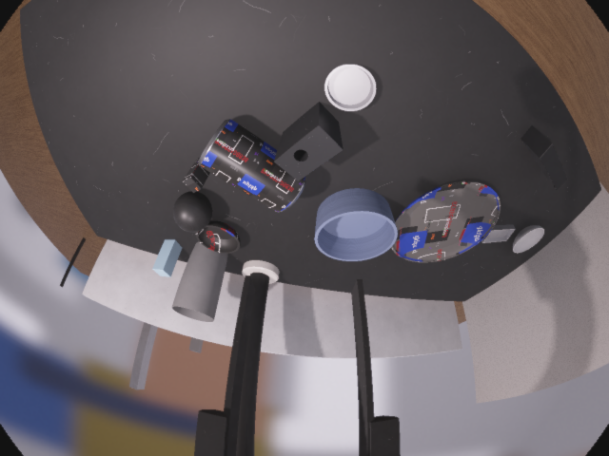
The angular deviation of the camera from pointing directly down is 51°.
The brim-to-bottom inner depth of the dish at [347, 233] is 0.045 m.
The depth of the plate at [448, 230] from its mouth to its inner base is 0.015 m.
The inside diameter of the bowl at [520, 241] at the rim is 0.096 m.
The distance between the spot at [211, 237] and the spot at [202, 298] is 0.127 m.
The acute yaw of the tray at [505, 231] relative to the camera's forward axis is 80°.
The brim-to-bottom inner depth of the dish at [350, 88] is 0.010 m.
